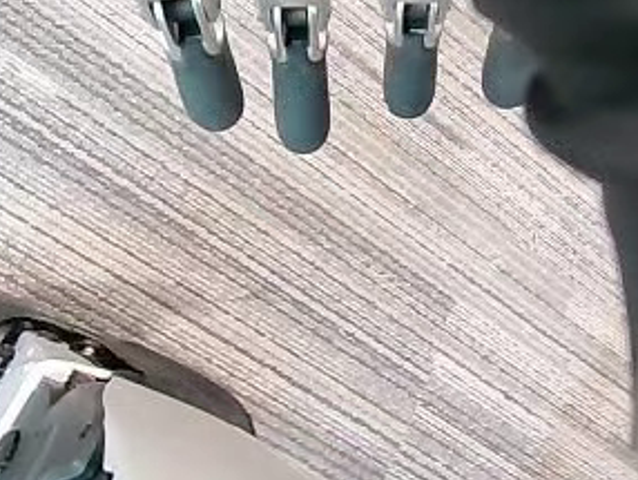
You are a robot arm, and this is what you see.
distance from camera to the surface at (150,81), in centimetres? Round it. 45
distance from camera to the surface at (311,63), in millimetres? 159
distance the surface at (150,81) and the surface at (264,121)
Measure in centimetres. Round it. 8
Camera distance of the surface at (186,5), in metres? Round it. 0.13
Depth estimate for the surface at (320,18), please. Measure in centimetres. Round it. 15
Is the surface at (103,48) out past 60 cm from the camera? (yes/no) no
